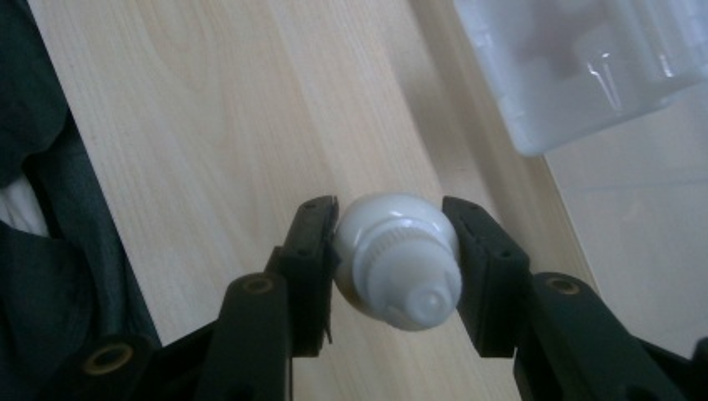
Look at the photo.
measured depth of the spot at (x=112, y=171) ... 17.6 centimetres
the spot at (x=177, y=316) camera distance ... 17.8 centimetres
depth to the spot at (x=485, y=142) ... 18.8 centimetres
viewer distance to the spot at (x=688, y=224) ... 19.4 centimetres
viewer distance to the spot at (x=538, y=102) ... 12.8 centimetres
